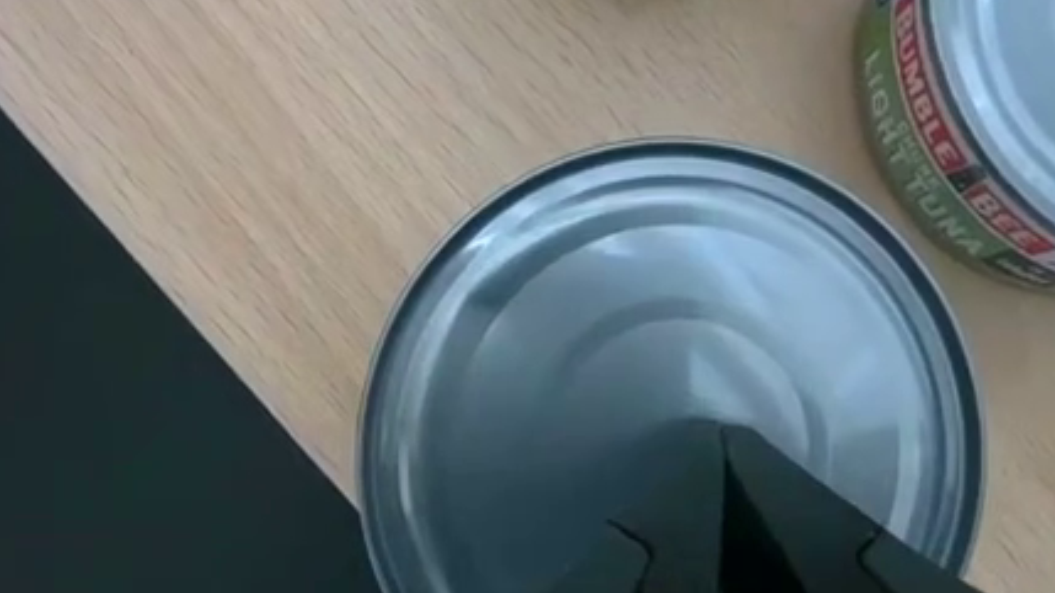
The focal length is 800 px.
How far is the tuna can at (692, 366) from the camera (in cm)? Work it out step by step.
Real span: about 7.4 cm
Opposite edges: (365, 401), (959, 338)
Apparent span = sqrt((959 - 365)^2 + (401 - 338)^2) = 597 px
Depth = focal length * real span / apparent span = 800 * 7.4 / 597 = 9.9 cm
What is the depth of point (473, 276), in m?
0.096
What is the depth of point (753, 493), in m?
0.082
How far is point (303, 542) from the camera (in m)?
0.137
